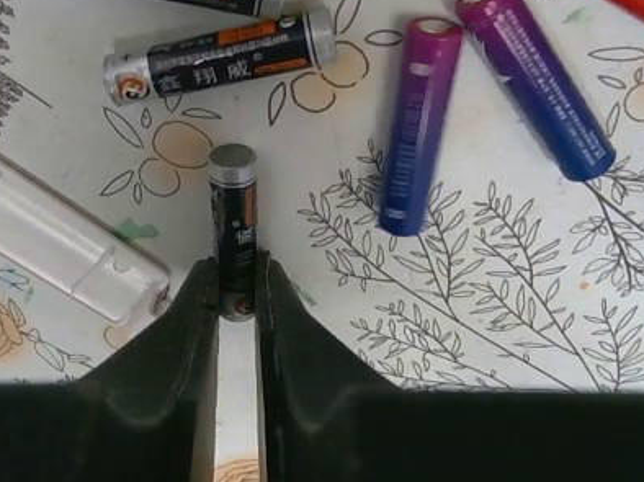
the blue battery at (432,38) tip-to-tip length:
4.3 cm
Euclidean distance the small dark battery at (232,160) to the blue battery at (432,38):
4.4 cm
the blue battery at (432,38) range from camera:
10.9 cm
